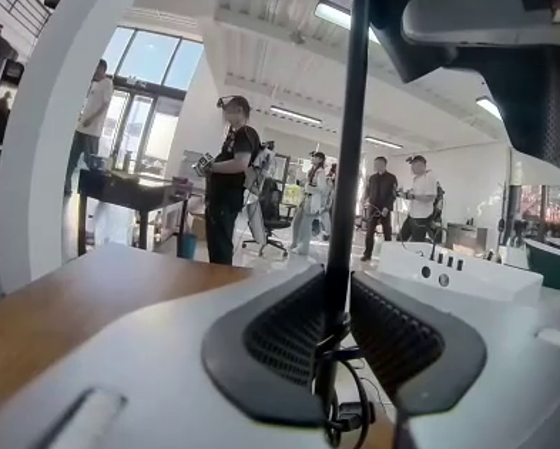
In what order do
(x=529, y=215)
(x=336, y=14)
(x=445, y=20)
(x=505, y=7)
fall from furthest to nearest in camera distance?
(x=529, y=215)
(x=336, y=14)
(x=445, y=20)
(x=505, y=7)

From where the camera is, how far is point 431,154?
4.065 metres

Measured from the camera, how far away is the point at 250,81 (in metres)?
3.843

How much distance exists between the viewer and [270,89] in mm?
3918

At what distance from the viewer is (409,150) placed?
4.028 m

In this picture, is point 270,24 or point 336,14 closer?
point 336,14

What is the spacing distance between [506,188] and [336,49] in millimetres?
4264

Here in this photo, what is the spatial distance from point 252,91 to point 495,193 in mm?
5558

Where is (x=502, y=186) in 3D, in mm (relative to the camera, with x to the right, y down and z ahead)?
(4388, -493, 2835)

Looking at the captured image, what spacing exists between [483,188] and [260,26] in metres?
5.038

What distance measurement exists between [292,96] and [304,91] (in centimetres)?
34.9

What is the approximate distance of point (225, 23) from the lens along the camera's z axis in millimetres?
1877

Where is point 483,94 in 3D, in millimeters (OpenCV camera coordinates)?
(3047, -1844, 1896)

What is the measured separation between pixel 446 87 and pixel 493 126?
1.853 meters

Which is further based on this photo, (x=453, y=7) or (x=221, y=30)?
(x=221, y=30)

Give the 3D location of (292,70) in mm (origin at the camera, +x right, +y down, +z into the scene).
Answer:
(92, -2536, 3022)

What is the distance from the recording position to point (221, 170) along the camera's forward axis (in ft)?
5.061

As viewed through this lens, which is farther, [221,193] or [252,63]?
[252,63]

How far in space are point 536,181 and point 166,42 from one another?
10353 millimetres

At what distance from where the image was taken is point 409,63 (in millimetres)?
88

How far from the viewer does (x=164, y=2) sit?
3562mm

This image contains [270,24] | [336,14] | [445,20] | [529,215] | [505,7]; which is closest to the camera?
[505,7]

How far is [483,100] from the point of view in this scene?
1620mm
